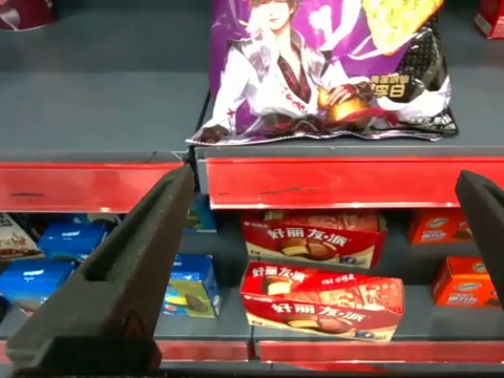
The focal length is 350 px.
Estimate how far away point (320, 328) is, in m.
0.516
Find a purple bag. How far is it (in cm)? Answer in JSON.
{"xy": [329, 68], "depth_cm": 20.9}
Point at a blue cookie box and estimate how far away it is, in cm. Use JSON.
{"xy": [69, 240], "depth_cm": 50.1}
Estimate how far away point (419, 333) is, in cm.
54.2
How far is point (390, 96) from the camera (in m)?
0.219
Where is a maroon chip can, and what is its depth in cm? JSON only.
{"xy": [27, 20], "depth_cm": 39.0}
